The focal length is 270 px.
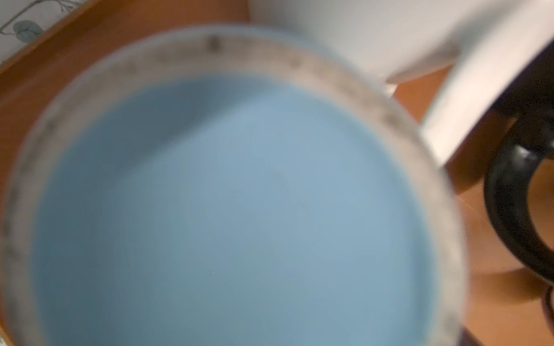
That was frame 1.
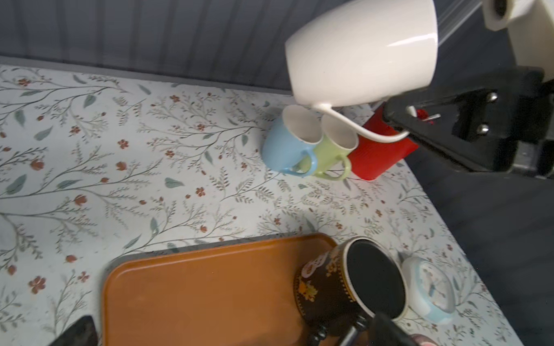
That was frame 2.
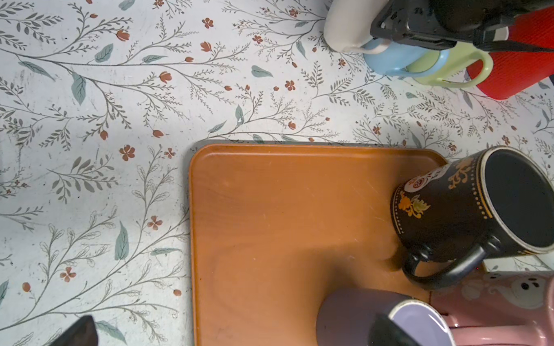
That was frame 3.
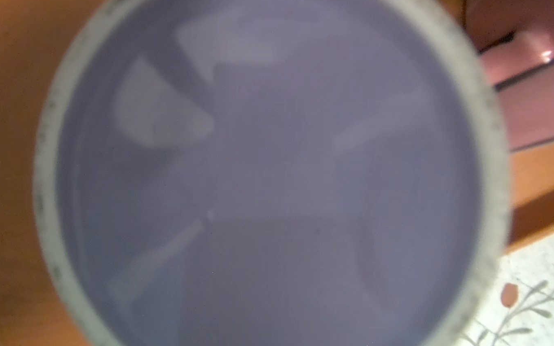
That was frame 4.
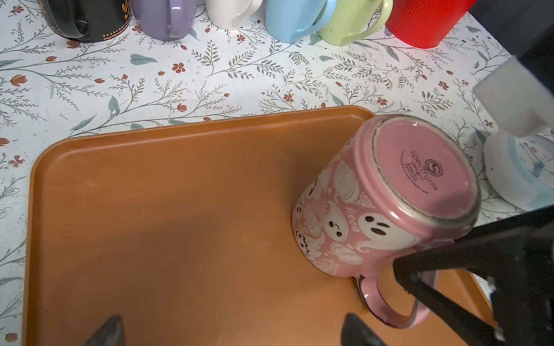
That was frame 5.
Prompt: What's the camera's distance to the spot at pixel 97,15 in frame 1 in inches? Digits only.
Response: 4.4

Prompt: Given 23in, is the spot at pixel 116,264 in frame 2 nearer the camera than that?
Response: Yes

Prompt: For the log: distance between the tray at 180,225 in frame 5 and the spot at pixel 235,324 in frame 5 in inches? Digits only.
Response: 3.5

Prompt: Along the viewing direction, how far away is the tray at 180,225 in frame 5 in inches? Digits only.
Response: 9.3

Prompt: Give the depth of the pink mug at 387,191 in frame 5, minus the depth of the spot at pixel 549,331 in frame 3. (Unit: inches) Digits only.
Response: -3.7

